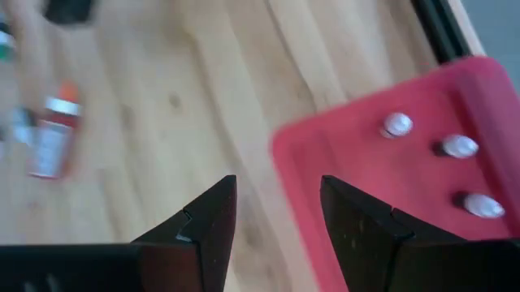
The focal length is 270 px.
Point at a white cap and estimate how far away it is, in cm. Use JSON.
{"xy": [481, 205], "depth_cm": 21.5}
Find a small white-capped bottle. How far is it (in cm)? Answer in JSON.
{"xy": [398, 126], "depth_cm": 22.6}
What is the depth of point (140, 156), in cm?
31.7
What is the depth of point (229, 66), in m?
0.304
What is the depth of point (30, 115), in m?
0.347
